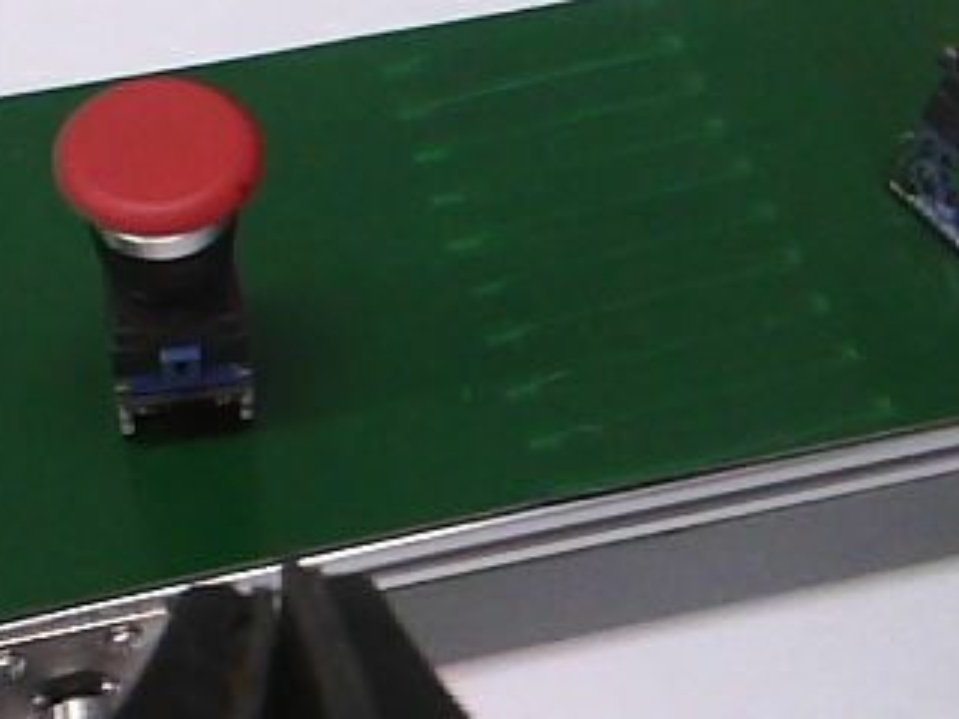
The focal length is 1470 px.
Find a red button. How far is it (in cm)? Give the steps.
Pixel: (157, 154)
Edges: (55, 157), (259, 157)
Span in the image = 259 - 55 = 204 px
Real span ≈ 3.8 cm
Depth = focal length · real span / span in the image = 1470 · 3.8 / 204 = 27.4 cm
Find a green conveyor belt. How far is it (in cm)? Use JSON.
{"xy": [570, 250], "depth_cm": 35.3}
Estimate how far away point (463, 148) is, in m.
0.373
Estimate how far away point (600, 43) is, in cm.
39.3
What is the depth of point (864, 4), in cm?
39.9
